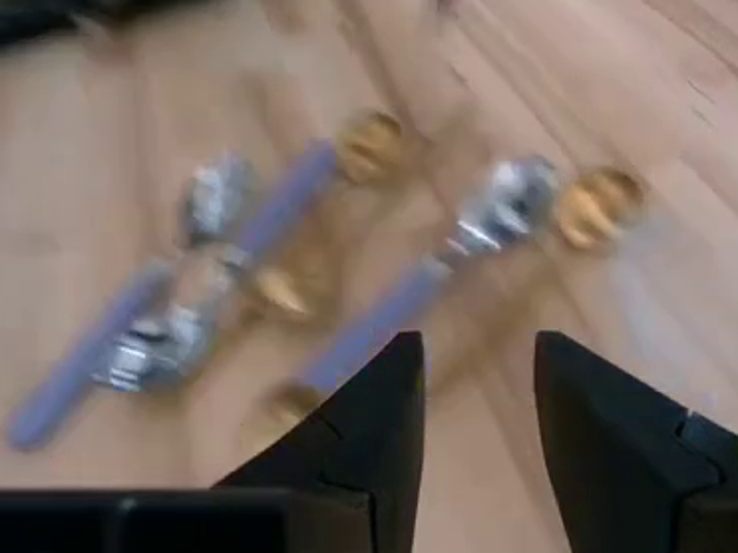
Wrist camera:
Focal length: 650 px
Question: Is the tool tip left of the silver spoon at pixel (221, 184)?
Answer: No.

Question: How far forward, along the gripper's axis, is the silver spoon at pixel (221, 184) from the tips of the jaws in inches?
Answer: 8.6

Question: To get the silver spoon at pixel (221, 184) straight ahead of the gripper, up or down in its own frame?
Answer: down

